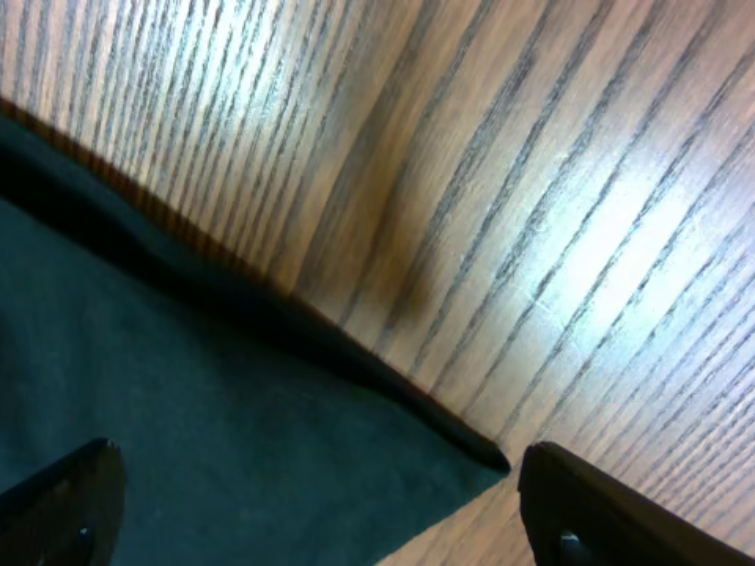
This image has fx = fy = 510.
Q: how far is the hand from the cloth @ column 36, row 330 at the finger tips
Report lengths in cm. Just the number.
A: 9.2
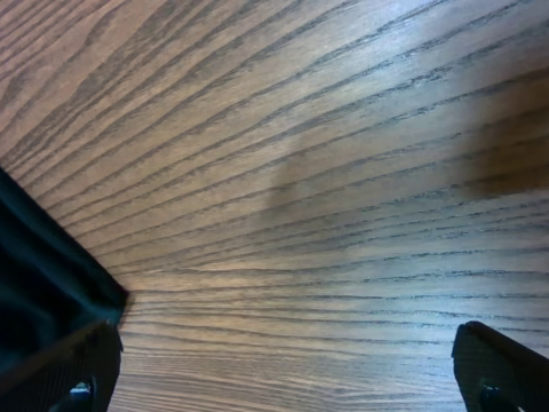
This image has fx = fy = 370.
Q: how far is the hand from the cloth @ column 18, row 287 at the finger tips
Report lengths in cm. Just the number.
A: 19.3
